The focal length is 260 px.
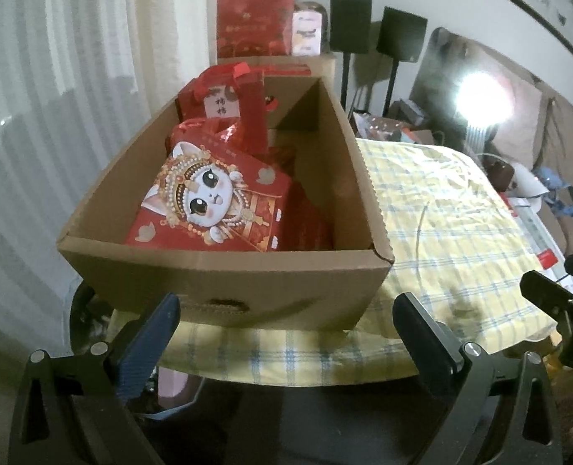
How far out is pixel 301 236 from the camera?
10.20 inches

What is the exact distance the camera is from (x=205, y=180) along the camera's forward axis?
0.223 metres

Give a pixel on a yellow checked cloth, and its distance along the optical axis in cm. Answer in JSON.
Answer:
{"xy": [446, 228], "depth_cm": 31.2}

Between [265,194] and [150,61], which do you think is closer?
[265,194]

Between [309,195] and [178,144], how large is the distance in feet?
0.591

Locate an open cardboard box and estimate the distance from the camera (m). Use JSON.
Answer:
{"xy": [230, 282], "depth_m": 0.144}

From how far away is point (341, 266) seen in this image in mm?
134

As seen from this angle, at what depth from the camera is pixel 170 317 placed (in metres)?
0.095

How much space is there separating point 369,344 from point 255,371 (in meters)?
0.103

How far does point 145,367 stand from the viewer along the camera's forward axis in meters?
0.070

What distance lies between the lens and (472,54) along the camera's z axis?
662mm

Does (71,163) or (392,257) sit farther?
(71,163)

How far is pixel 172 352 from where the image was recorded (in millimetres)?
198

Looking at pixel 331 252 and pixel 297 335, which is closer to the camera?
pixel 331 252

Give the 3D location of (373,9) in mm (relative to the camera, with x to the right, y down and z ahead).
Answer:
(383, -966, 755)

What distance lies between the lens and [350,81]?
1.044m

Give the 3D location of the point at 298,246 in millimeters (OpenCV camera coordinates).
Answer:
(12, 14, 253)

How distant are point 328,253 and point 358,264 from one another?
1.8cm

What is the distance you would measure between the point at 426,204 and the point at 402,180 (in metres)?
0.059
